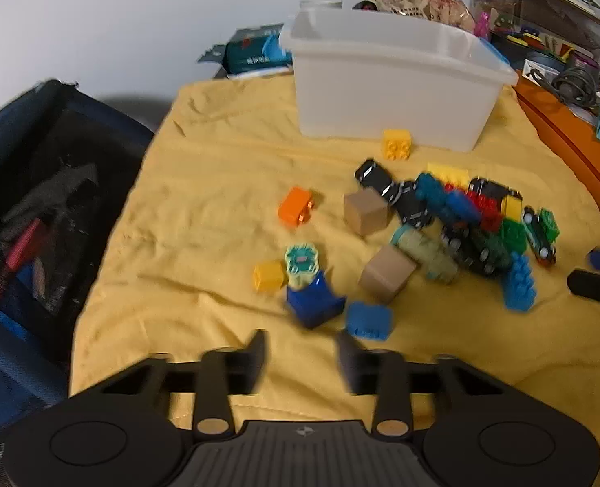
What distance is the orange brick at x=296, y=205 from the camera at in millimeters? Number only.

274

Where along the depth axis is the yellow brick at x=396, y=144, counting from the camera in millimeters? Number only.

331

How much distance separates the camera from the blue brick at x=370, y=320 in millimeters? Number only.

207

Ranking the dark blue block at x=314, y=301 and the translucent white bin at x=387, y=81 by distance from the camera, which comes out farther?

translucent white bin

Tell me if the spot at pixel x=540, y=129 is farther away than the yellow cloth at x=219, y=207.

yes

